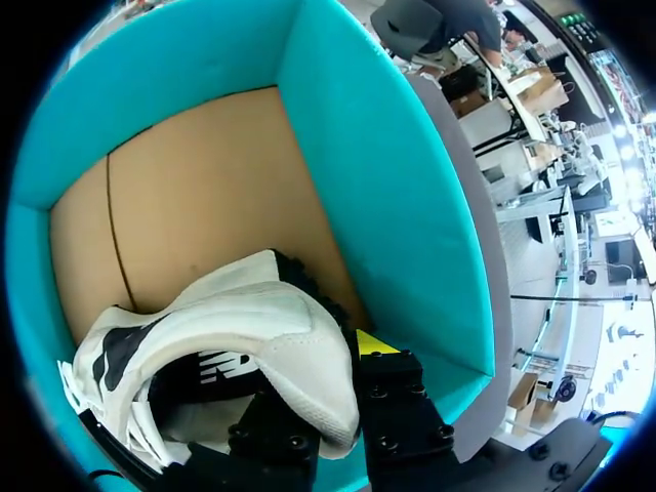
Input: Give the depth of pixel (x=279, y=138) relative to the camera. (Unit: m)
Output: Depth: 0.18 m.
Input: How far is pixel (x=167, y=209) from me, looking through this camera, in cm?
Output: Somewhere near 14 cm.
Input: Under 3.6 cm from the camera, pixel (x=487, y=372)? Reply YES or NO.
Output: NO
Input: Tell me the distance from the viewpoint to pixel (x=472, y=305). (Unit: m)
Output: 0.09 m or so.
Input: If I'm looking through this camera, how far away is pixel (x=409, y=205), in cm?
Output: I'd estimate 10 cm.
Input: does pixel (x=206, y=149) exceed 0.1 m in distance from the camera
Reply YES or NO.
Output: YES
